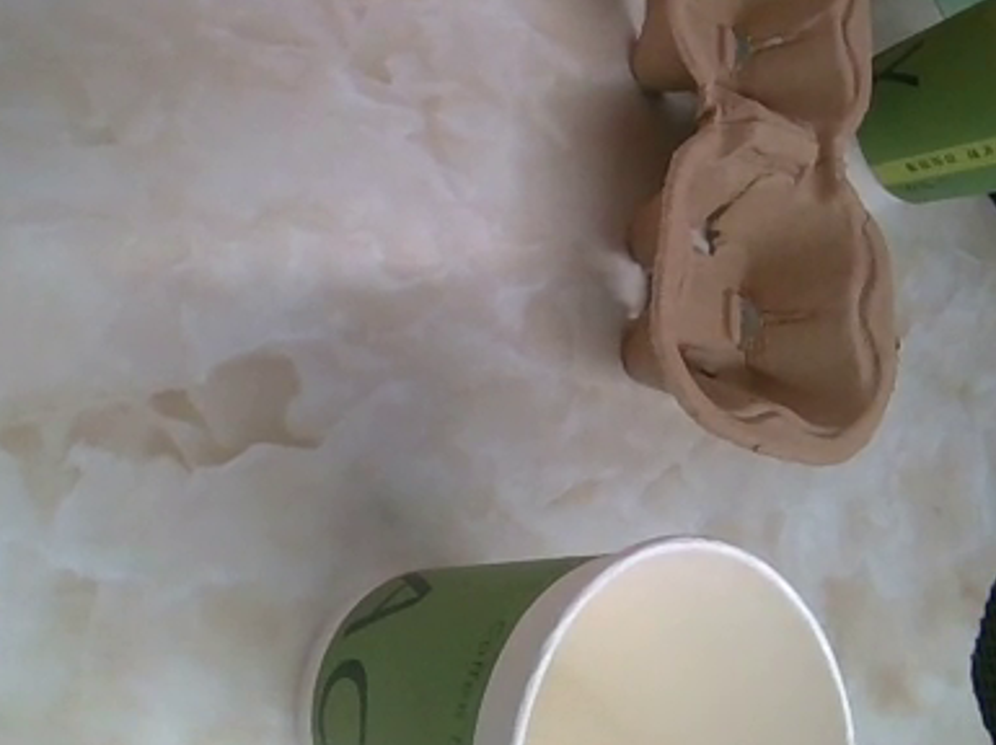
What's the left-right and up-down distance between where the gripper is pointing and the cup @ 441,730? Tell me briefly.
Answer: 0.7 centimeters left and 9.0 centimeters down.
What's the remaining forward stroke to the cup @ 441,730? Tell me briefly.
Answer: About 5.9 centimeters along the axis.
